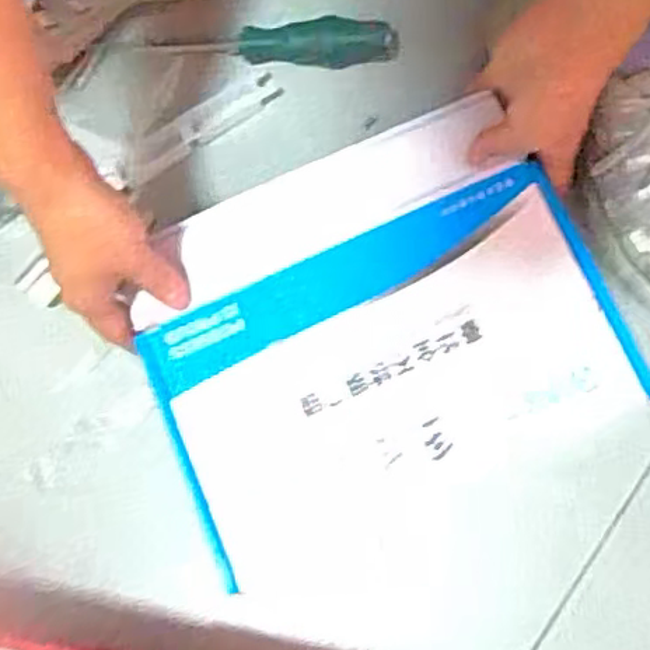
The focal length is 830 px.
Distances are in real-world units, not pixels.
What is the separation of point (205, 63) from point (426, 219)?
0.19 meters

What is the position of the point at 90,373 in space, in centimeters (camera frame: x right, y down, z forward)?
(-14.6, 2.9, 53.4)

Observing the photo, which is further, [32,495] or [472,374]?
[32,495]

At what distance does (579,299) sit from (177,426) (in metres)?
0.23

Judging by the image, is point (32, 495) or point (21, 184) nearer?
point (21, 184)

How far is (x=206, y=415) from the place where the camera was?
46.4cm

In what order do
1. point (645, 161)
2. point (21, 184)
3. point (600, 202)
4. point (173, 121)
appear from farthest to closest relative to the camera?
1. point (173, 121)
2. point (600, 202)
3. point (645, 161)
4. point (21, 184)

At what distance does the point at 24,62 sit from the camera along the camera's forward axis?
1.138ft

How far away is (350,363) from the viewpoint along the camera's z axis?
0.46 metres

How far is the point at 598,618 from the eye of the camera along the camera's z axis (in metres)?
0.48

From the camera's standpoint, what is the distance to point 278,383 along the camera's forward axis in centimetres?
46.4

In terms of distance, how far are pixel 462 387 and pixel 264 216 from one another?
159 mm

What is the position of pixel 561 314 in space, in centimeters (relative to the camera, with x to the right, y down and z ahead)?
(13.1, -0.6, 45.2)

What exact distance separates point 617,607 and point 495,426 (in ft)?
0.43

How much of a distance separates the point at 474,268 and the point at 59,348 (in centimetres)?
26.5

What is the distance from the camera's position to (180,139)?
1.776ft

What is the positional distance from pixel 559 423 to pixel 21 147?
0.30 metres

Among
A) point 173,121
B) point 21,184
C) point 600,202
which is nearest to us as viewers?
point 21,184

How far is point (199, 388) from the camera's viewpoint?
1.531 feet

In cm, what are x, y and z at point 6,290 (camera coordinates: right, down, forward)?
(-19.9, -2.3, 53.3)

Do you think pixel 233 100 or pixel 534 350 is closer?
pixel 534 350

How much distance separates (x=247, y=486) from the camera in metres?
0.46

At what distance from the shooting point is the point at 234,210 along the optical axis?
502 millimetres
